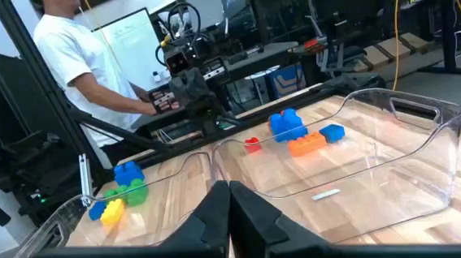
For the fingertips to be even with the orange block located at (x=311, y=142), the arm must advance 38.3 cm.
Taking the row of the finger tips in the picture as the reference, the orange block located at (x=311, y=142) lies above it.
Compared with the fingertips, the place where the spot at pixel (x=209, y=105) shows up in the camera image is higher.
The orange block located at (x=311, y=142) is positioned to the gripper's right.
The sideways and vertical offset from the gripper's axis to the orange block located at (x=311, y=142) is 19.2 cm right and 11.4 cm down.
